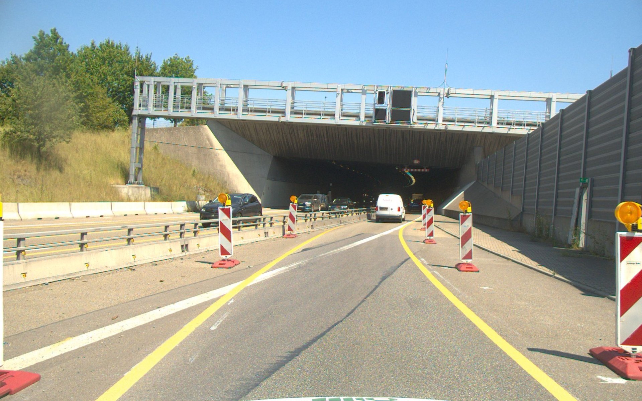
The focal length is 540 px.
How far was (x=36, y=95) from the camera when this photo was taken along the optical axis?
1337 inches

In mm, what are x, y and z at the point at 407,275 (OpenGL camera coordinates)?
(1660, -1520, -11069)

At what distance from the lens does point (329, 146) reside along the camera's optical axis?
199 feet

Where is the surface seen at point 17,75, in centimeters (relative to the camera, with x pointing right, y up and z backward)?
(-2443, 924, -4277)

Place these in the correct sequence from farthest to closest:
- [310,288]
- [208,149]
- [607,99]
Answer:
[208,149]
[607,99]
[310,288]

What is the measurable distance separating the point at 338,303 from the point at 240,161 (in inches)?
2090

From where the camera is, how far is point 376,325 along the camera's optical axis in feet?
21.9

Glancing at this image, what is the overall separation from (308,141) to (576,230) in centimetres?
4550

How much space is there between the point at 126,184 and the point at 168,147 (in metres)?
13.7

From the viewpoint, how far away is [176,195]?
4217 cm

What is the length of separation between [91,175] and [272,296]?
32755 mm

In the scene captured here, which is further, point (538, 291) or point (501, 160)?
point (501, 160)

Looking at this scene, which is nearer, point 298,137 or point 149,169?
point 149,169

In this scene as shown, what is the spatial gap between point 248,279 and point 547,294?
5231mm

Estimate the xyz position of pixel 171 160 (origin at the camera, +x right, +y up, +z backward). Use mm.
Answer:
(-15167, 3401, -53014)

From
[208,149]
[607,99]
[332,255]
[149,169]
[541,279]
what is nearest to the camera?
[541,279]

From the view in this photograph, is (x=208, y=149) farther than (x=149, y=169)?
Yes

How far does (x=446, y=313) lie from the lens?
24.3ft

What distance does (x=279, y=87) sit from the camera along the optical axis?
4029cm

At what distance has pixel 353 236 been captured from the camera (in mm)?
20910

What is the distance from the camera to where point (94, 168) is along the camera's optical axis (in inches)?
1582

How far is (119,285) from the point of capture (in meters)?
9.01

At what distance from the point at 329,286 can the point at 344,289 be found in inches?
16.9
